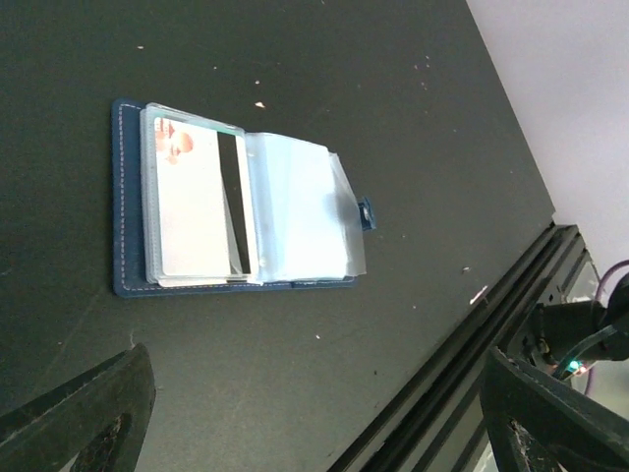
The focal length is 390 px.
The off-center distance of the card holder near <132, 284> from the gripper centerline is 8.7 cm to the left.
The approach-axis offset between the TCP and the card holder near <132, 284> is 7.9 cm.
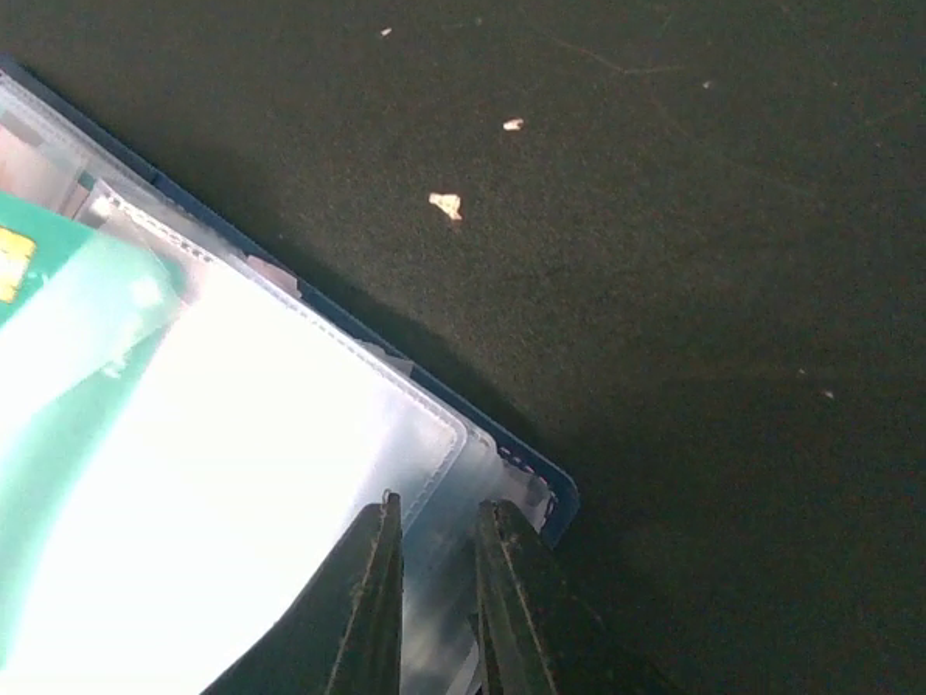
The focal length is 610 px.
The off-center distance of the teal credit card from the gripper centerline is 6.3 cm to the left.
The approach-axis offset between the TCP and the teal credit card is 1.6 cm.
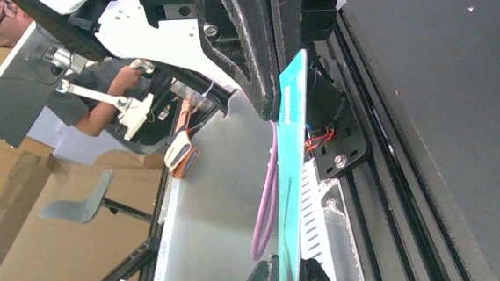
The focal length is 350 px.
The approach-axis offset between the TCP and the teal credit card is 3.5 cm.
